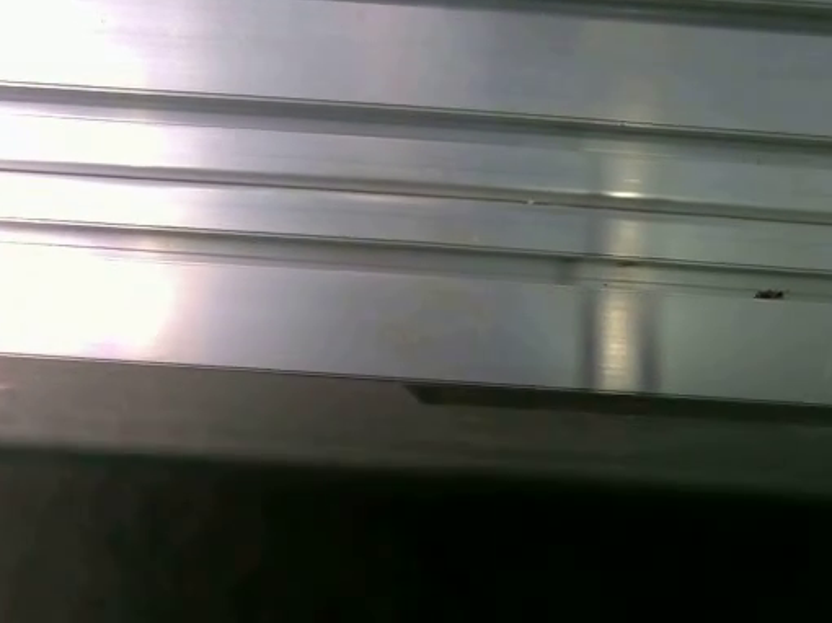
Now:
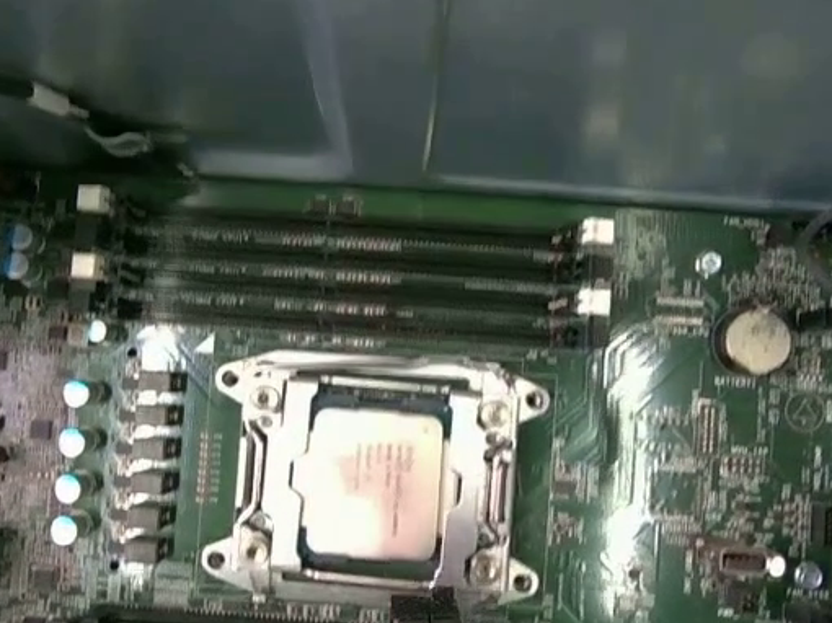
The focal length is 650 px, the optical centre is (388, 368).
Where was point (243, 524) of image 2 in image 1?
out of view
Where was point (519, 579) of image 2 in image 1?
out of view
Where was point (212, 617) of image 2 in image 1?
out of view
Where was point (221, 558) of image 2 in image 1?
out of view
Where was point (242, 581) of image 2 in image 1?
out of view
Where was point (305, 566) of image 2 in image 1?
out of view
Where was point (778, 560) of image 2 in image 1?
out of view
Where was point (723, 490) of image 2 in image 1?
out of view
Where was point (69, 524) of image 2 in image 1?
out of view
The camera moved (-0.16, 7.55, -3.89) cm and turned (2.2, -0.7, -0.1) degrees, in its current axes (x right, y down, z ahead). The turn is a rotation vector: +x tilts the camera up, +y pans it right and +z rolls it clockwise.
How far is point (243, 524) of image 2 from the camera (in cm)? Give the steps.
Same point in image 1: out of view, so can't triangulate
Depth ≈ 19.5 cm
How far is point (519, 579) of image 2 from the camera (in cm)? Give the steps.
Same point in image 1: out of view, so can't triangulate
Depth ≈ 19.9 cm
